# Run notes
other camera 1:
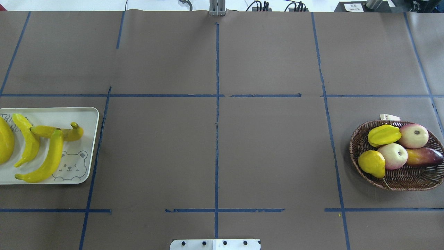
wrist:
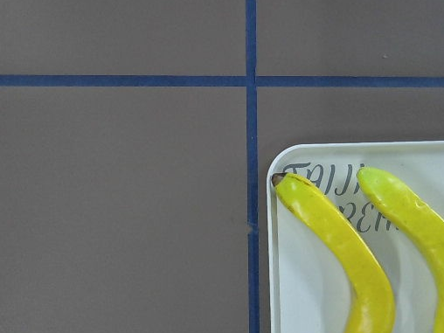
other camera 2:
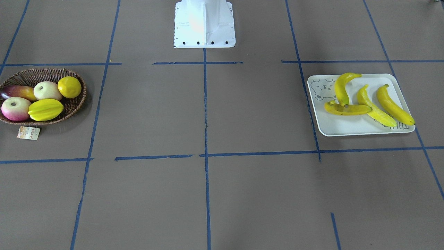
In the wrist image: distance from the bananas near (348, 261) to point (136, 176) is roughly 20.2 cm
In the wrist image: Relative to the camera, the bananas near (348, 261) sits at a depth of 35.6 cm.
